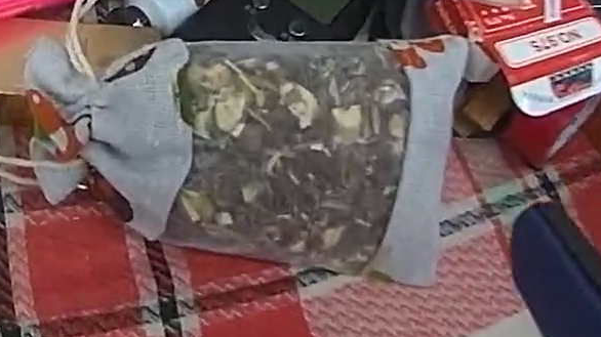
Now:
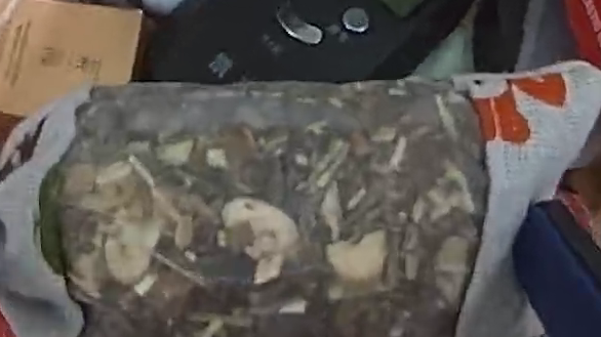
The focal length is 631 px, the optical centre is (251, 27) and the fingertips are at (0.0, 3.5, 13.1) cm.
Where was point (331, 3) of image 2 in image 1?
[280, 19]
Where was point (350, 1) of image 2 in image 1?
[292, 17]
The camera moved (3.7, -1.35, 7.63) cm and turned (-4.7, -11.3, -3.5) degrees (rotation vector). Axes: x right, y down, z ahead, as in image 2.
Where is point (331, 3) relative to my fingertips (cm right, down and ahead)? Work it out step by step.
In image 1: (280, 19)
Lens distortion: small
With the camera's turn undone = (280, 19) rotated by (4.7, 11.3, 3.5) degrees = (410, -28)
Shift in x = 410 - 331 = 79 px
Pixels from centre = 410 - 251 = 159 px
Depth = (focal length * move right - pixels from centre * move ahead) / shift = (631 * 3.7 - 159 * 7.63) / 79 = (2334.7 - 1213.17) / 79 = 1121.53 / 79 = 14.2 cm
Right of the camera = (x - centre x) * depth / focal length = (331 - 251) * 14.2 / 631 = 1.8 cm
Down from the camera = (y - centre y) * depth / focal length = (3 - 27) * 14.2 / 631 = -0.5 cm
From the fingertips = (right, down, depth) - fingertips = (1.8, -0.5, 14.2) - (0.0, 3.5, 13.1) = (1.8, -4.0, 1.1) cm
Between the fingers? no
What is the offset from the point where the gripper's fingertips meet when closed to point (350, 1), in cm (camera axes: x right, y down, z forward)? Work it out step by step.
In image 1: (292, 17)
Lens distortion: small
With the camera's turn undone = (292, 17) rotated by (4.7, 11.3, 3.5) degrees = (423, -30)
Shift in x = 423 - 350 = 73 px
Pixels from centre = 423 - 251 = 172 px
Depth = (focal length * move right - pixels from centre * move ahead) / shift = (631 * 3.7 - 172 * 7.63) / 73 = (2334.7 - 1312.36) / 73 = 1022.34 / 73 = 14.0 cm
Right of the camera = (x - centre x) * depth / focal length = (350 - 251) * 14.0 / 631 = 2.2 cm
Down from the camera = (y - centre y) * depth / focal length = (1 - 27) * 14.0 / 631 = -0.6 cm
From the fingertips = (right, down, depth) - fingertips = (2.2, -0.6, 14.0) - (0.0, 3.5, 13.1) = (2.2, -4.1, 0.9) cm
Between the fingers? no
